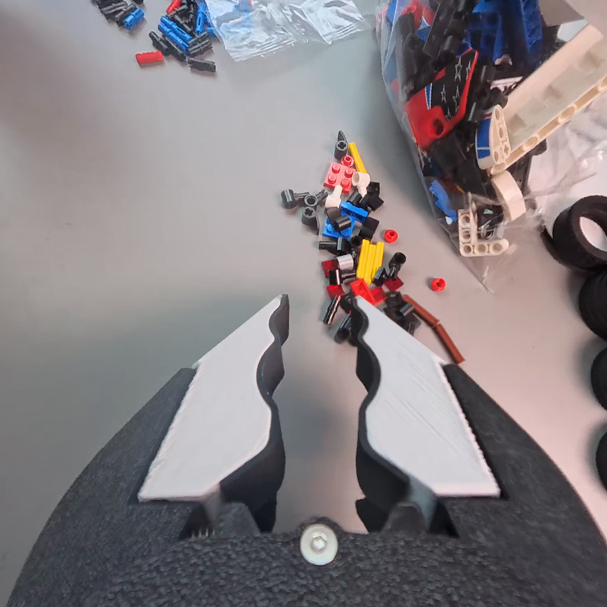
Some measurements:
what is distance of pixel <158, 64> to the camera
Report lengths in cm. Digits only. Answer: 22.7
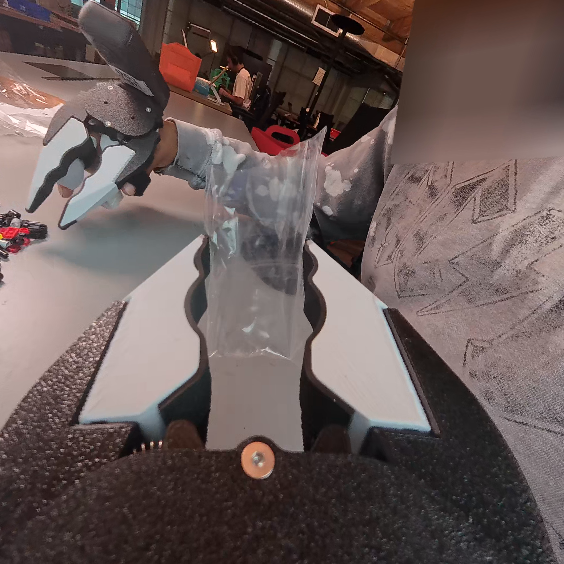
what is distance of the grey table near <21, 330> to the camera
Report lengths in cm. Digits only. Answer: 19.1
